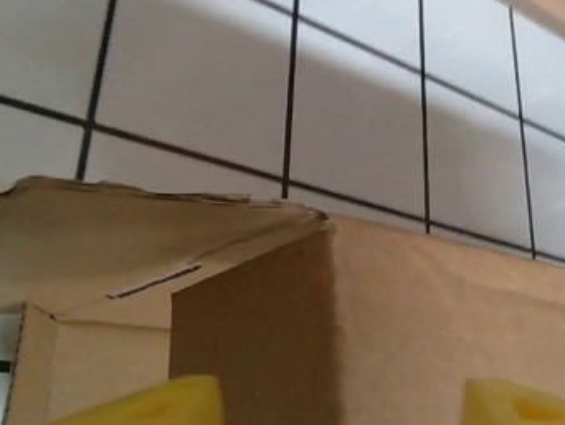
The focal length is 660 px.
(1) So how far away from us is the cardboard at pixel (549, 318) in this picture?
Solution: about 6.0 in
(2) How far off is point (557, 412) from whoever took this picture?
Solution: about 3.1 in
(3) point (324, 202) or point (126, 313) nearer to camera
Solution: point (126, 313)
(4) Estimate how far from the lens point (362, 308) is.
Solution: about 4.8 in
(5) How much farther away does point (66, 103) sit than point (35, 305)?
Solution: about 2.1 in
(6) How far away from the viewer does point (534, 114) sit?
Solution: about 18.7 in
